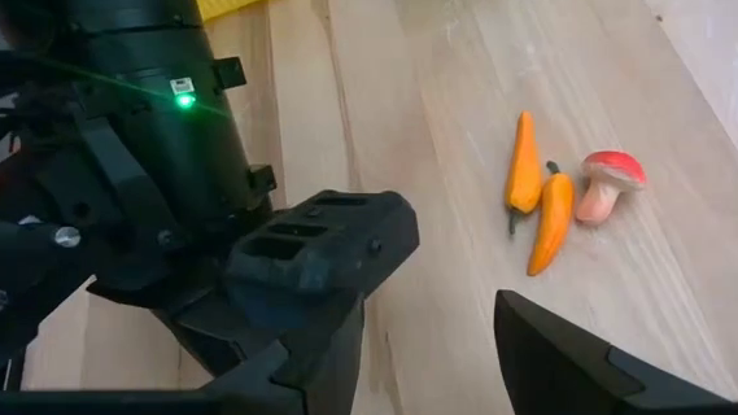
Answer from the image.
Seen from the hand camera, aiming at the red-capped toy mushroom seen at x=614, y=170 calls for a shift up.
From the lens, the red-capped toy mushroom seen at x=614, y=170 is about 18.9 centimetres away.
The lateral shift required before the jaws line up with the red-capped toy mushroom seen at x=614, y=170 is 8.9 centimetres to the right.
